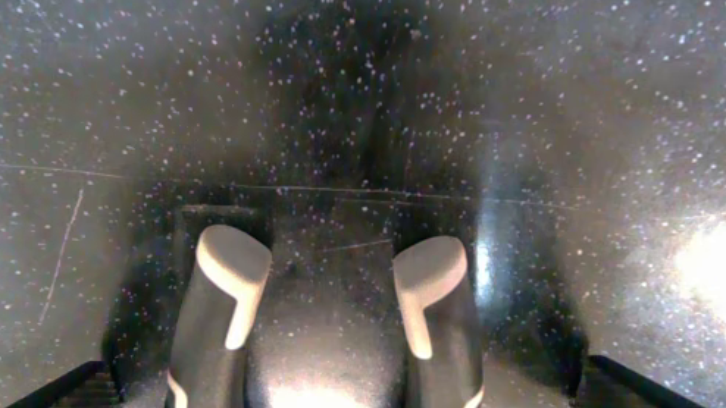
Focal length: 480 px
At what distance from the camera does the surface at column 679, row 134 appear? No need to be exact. The depth is 9 cm.
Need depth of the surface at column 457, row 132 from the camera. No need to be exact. 8 cm.
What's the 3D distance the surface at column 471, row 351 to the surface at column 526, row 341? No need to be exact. Around 2 cm, point to point.
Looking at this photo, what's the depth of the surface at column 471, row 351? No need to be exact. Estimated at 8 cm.
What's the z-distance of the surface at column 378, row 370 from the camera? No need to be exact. I'd estimate 10 cm.
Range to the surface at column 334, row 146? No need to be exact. Roughly 8 cm.
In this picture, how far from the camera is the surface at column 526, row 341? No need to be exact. It's roughly 10 cm from the lens.
